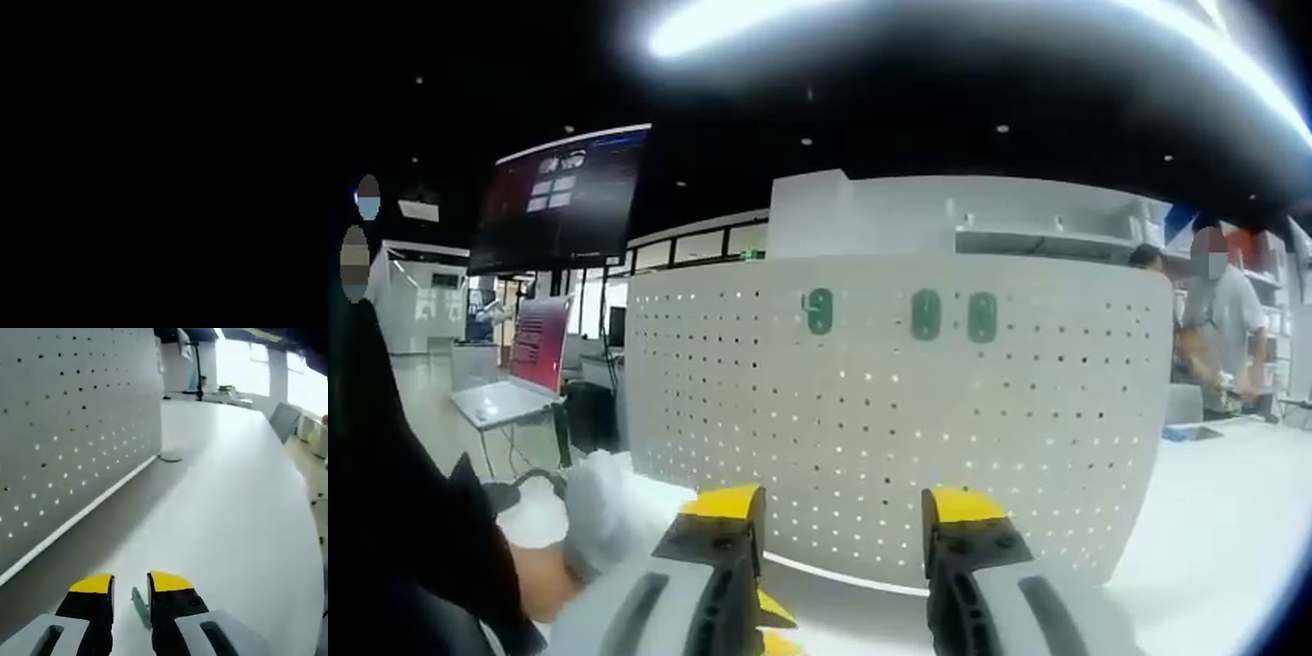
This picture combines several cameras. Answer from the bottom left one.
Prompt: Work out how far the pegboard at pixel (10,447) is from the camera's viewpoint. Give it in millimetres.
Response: It's about 117 mm away.

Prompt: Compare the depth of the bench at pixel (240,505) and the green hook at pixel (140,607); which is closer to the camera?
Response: That's the green hook.

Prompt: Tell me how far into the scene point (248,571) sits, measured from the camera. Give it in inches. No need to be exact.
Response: The camera is 7 in from point (248,571).

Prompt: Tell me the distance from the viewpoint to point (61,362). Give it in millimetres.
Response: I'd estimate 134 mm.

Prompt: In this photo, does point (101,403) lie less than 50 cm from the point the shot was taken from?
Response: Yes.

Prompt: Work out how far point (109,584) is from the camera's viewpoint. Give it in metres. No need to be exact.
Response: Close to 0.08 m.

